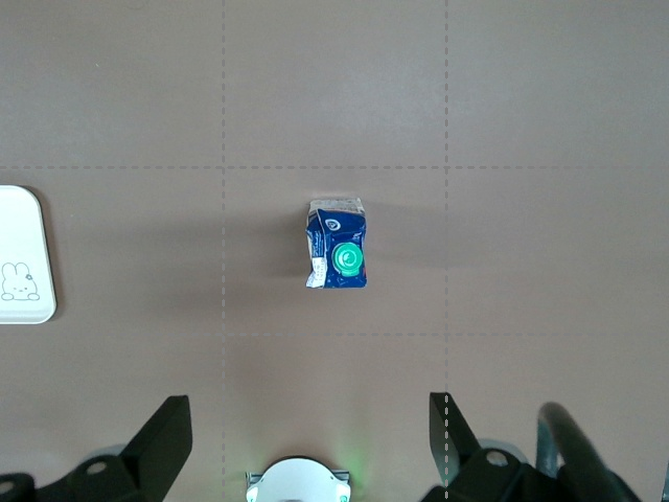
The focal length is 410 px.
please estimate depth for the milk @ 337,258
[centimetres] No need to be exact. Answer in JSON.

{"answer_cm": 43}

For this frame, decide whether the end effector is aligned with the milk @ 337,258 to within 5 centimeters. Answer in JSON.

{"answer": true}

